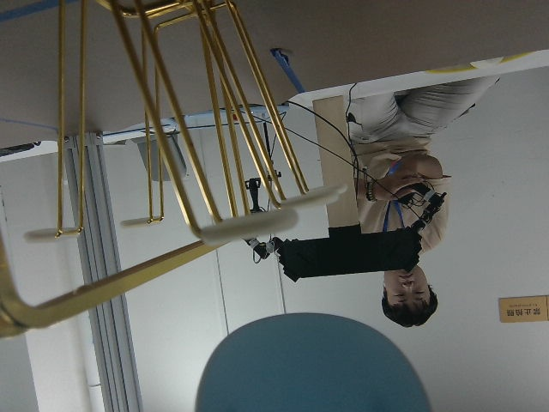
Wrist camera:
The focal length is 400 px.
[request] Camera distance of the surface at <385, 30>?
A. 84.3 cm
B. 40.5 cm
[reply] B. 40.5 cm
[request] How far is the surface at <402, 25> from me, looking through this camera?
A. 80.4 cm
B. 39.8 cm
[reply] B. 39.8 cm
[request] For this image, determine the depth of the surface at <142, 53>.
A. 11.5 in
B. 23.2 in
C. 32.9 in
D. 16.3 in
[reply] A. 11.5 in
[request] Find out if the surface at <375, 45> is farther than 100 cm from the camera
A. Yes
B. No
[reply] B. No
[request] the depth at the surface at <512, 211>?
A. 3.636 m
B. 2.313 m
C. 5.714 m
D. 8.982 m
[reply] B. 2.313 m
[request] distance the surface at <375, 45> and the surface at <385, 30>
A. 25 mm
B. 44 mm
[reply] B. 44 mm
